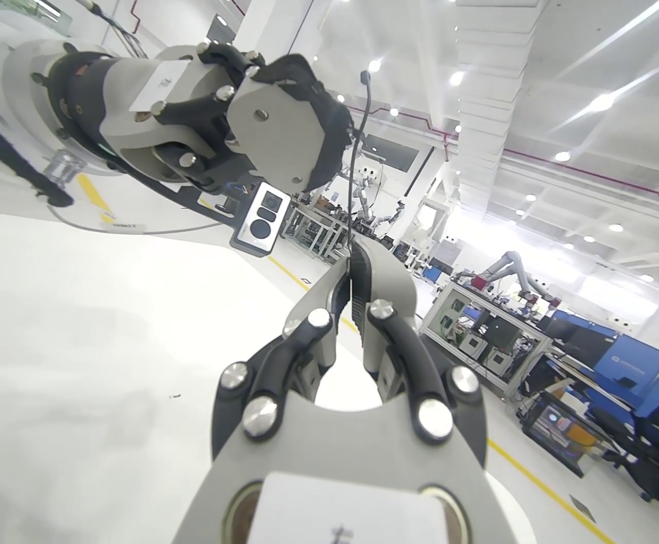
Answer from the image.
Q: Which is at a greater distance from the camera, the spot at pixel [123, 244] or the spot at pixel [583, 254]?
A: the spot at pixel [583, 254]
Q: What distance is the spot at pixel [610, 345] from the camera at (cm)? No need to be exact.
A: 220 centimeters
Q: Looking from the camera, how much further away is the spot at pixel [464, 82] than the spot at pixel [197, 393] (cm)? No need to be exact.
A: 464 centimeters
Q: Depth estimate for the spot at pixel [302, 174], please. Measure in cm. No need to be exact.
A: 13 centimeters
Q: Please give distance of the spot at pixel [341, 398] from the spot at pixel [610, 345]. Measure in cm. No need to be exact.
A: 313 centimeters
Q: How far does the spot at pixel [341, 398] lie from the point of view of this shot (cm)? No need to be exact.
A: 44 centimeters
